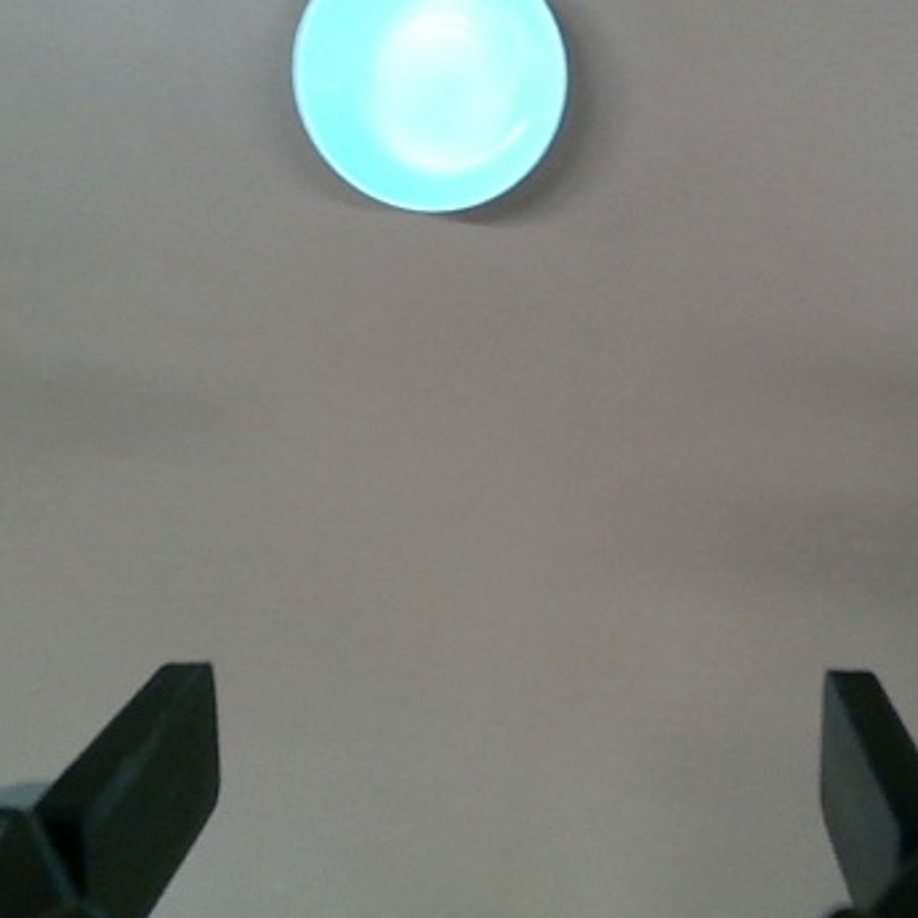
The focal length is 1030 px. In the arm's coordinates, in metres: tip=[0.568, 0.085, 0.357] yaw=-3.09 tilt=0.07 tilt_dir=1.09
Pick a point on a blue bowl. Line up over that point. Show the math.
Blue bowl: pixel (432, 73)
Where the gripper would land: (594, 311)
Gap right in the image ≈ -0.076 m
Gap up in the image ≈ 0.117 m
Image right, in the arm's axes = (cos(yaw), sin(yaw)) = (cos(-3.09), sin(-3.09)) = (-0.999, -0.052)
Image up, in the arm's axes = (-sin(yaw), cos(yaw)) = (0.052, -0.999)
Move = gap right * image right + gap up * image up = -0.076 * (-0.999, -0.052) + 0.117 * (0.052, -0.999) = (0.082, -0.113) m
Goal = tip + move = (0.568, 0.085) + (0.082, -0.113) = (0.650, -0.028) m
Length of the move = sqrt(0.082^2 + (-0.113)^2) = 0.140 m
Lined up before moving (within 0.02 m)? 0.140 >= 0.02, so no
